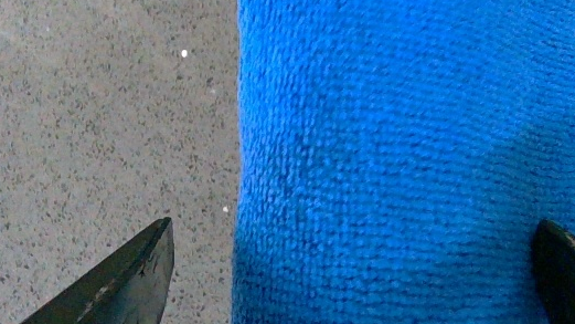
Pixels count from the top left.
If I'm looking through this camera, how far away is the towel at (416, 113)? Tell me briefly. -> 9 centimeters.
Need to know: does aligning with the towel require a leftward move of the jaws? Reply YES or NO. -> NO
